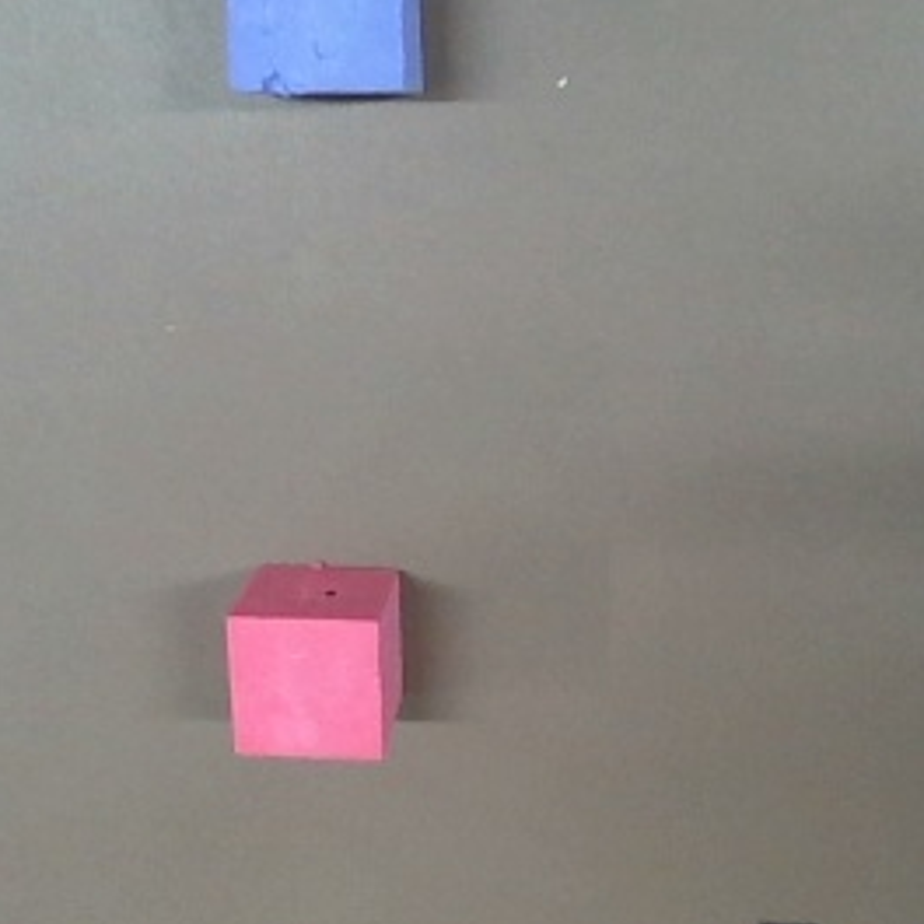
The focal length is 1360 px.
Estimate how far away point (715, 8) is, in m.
0.50
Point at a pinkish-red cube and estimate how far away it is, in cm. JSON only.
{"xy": [320, 663], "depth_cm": 52.2}
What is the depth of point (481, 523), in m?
0.56
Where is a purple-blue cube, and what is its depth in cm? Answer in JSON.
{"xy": [320, 1], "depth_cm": 45.5}
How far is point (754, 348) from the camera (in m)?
0.53
